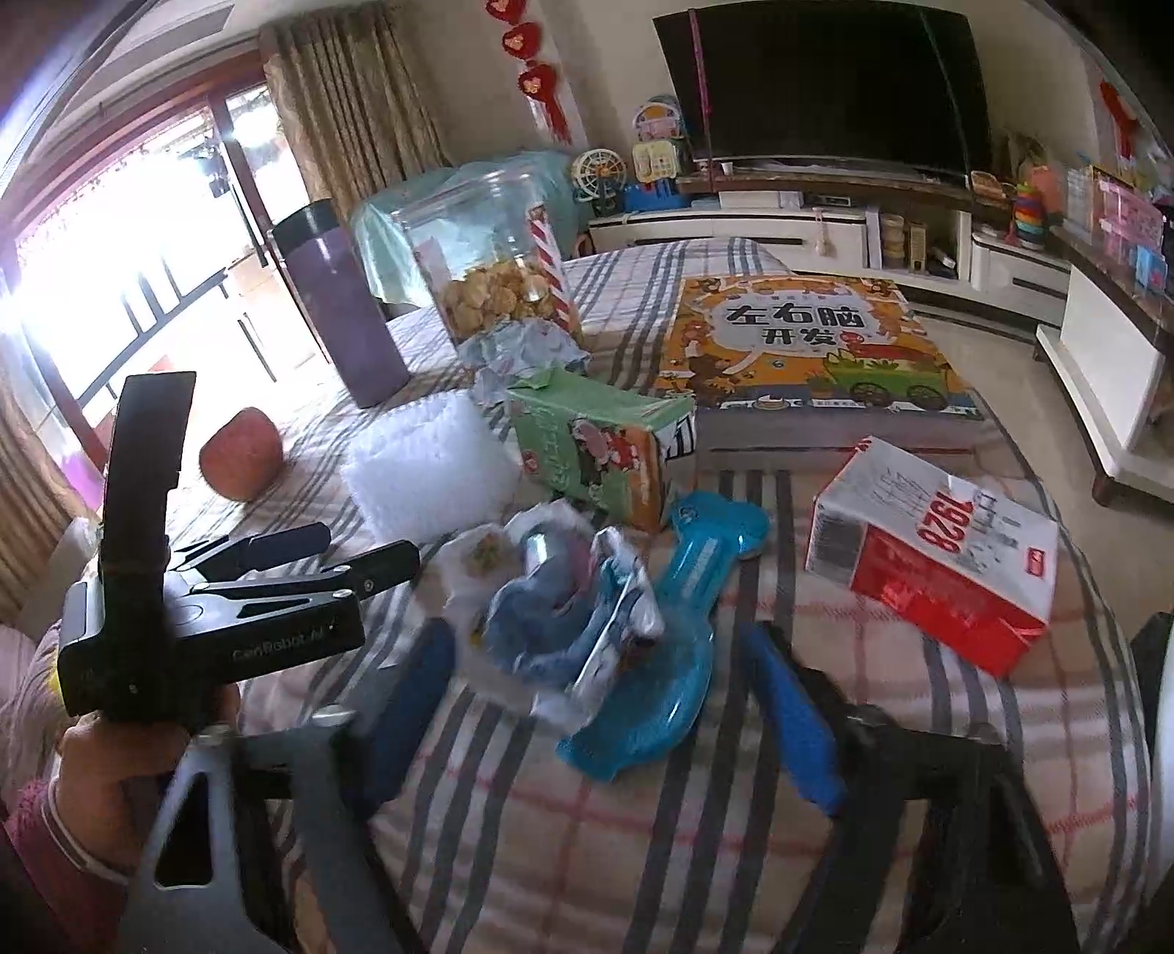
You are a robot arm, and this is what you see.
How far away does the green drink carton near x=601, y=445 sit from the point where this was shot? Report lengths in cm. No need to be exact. Estimated at 18 cm.
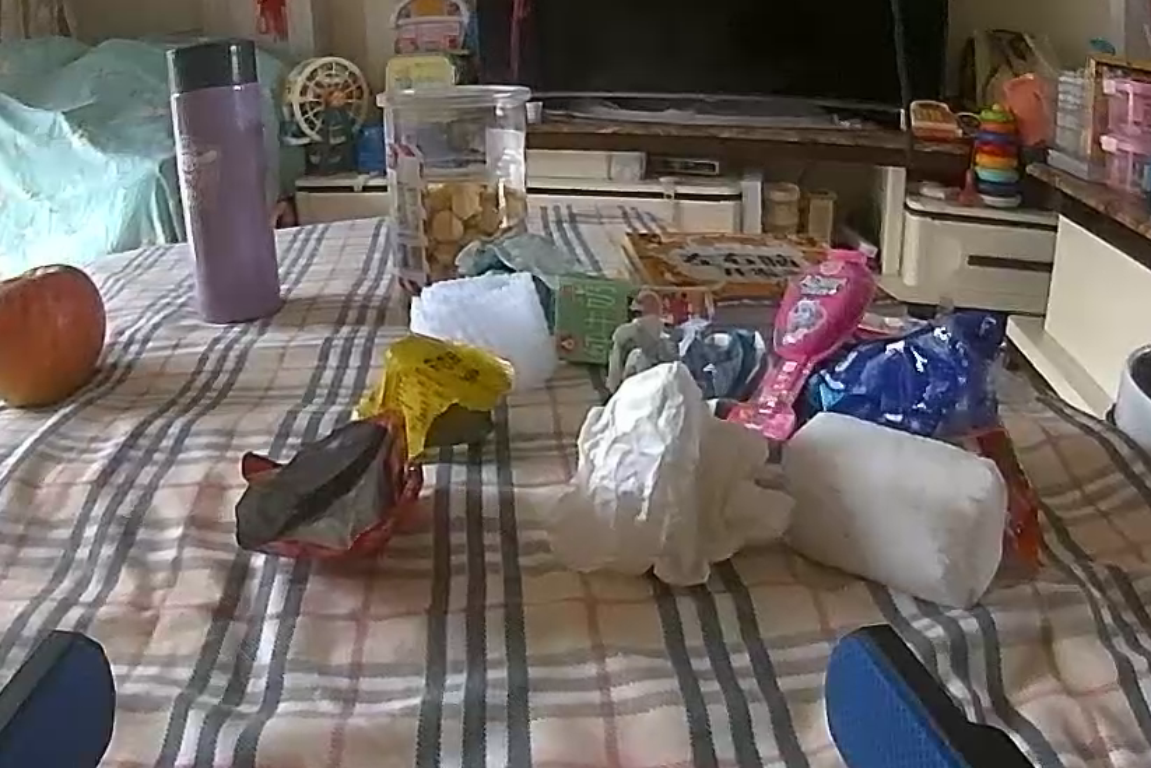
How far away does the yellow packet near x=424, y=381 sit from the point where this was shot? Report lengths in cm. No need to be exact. Estimated at 37 cm.
